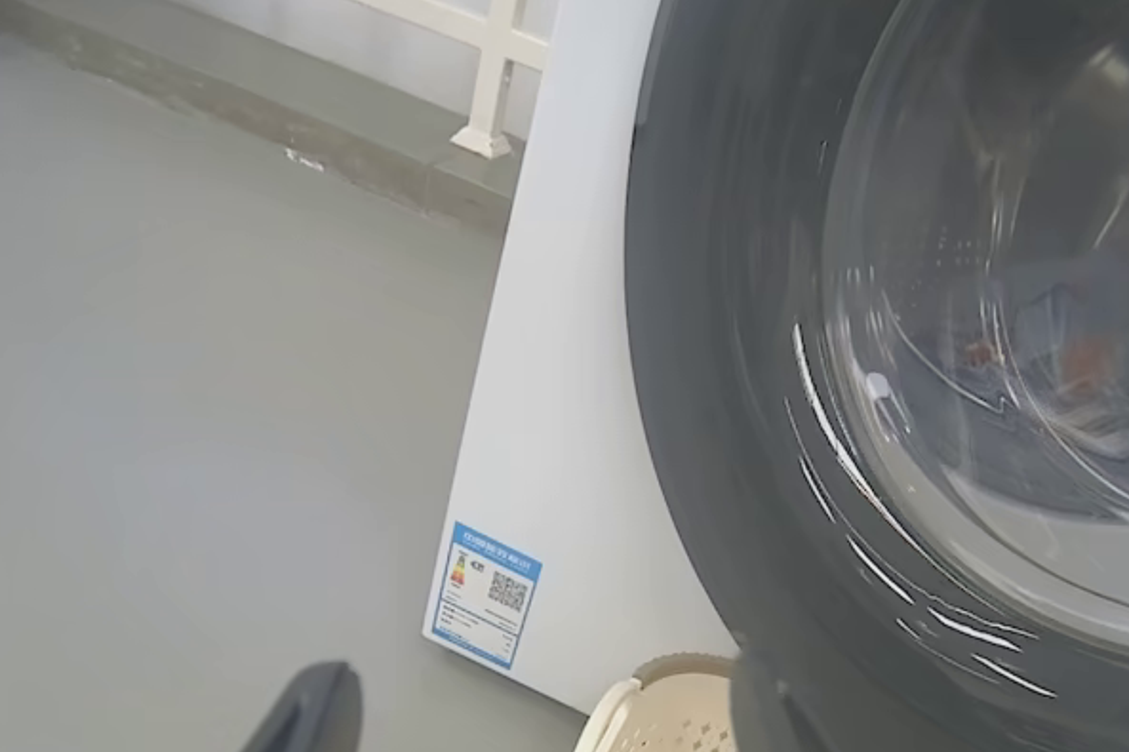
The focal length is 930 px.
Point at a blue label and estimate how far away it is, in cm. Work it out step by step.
Location: (488, 594)
Opposite edges: (438, 584), (528, 611)
Span in pixels = √((528 - 438)² + (611 - 584)²) = 94 px
Real span ≈ 6.2 cm
Depth = focal length · real span / span in pixels = 930 · 6.2 / 94 = 61.3 cm
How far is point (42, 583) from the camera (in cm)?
56.2
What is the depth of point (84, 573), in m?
0.578
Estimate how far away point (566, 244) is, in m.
0.455
